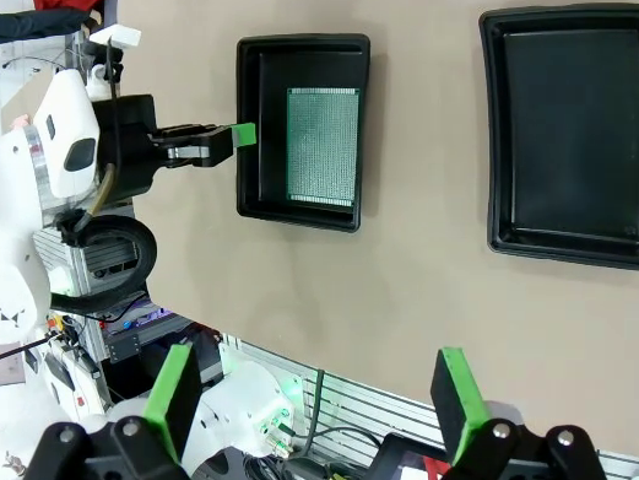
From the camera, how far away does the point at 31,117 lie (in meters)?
1.53

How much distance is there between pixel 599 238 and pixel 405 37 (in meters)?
0.24

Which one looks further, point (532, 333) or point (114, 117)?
point (532, 333)

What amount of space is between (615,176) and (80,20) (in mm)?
3003

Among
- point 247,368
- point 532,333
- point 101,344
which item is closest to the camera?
point 532,333

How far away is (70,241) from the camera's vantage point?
1.069 ft

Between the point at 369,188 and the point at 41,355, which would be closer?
the point at 369,188

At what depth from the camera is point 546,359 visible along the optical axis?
352 millimetres

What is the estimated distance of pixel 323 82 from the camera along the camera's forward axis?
0.43 m

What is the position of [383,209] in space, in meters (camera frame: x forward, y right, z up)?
(0.429, 0.063, 0.030)

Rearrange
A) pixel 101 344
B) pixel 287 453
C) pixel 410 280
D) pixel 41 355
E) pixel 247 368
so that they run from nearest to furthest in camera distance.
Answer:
1. pixel 410 280
2. pixel 287 453
3. pixel 247 368
4. pixel 101 344
5. pixel 41 355

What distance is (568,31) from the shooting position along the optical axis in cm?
27.5

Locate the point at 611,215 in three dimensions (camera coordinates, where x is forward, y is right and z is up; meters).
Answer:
(0.292, 0.230, 0.019)

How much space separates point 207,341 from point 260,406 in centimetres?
160.6

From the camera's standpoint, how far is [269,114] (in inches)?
18.34

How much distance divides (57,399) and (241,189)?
8.603ft

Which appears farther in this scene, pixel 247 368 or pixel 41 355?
pixel 41 355

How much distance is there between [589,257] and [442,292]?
15.3 cm

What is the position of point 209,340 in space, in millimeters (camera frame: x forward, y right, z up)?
(2293, -598, -548)

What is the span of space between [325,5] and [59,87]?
0.27 metres

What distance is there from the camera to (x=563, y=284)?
33.0cm

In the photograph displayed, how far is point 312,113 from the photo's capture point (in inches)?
17.77

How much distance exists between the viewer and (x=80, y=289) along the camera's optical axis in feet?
5.04
